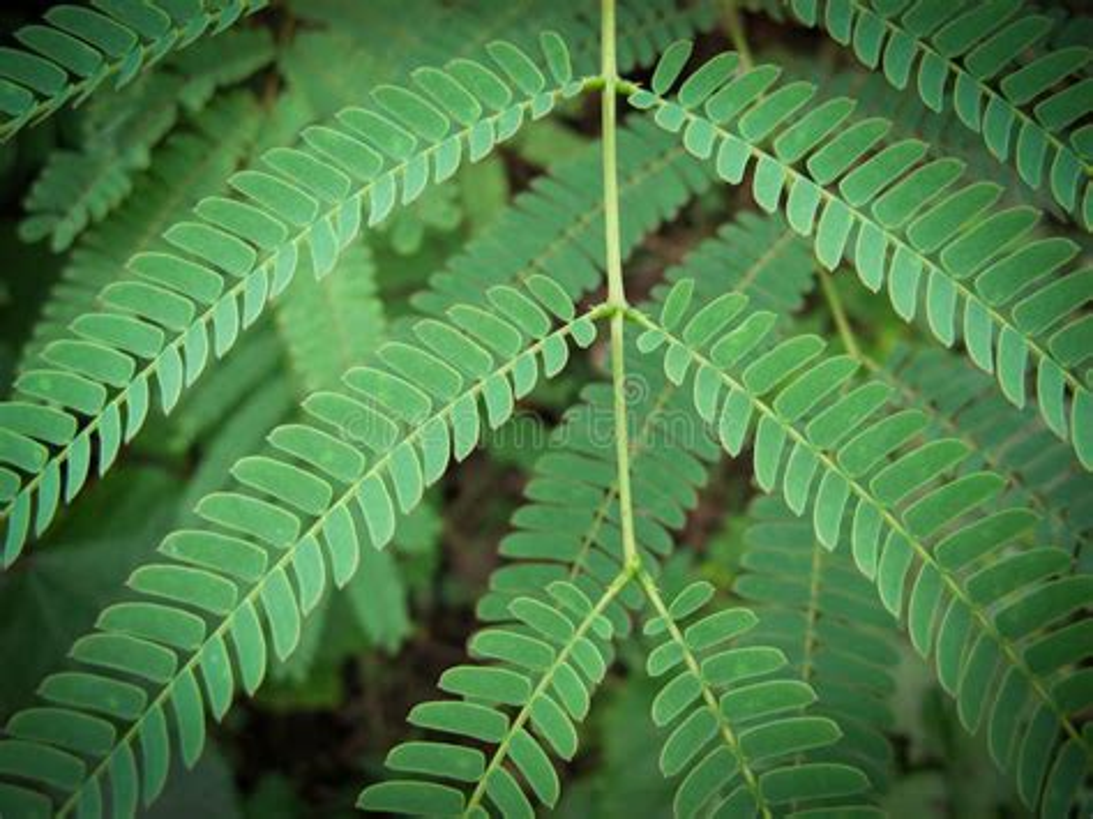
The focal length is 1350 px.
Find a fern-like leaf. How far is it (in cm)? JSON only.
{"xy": [658, 441], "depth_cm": 27.1}
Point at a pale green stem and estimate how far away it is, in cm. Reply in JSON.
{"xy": [840, 317], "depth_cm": 29.9}
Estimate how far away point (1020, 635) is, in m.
0.206
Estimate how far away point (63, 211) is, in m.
0.292
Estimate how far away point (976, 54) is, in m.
0.241
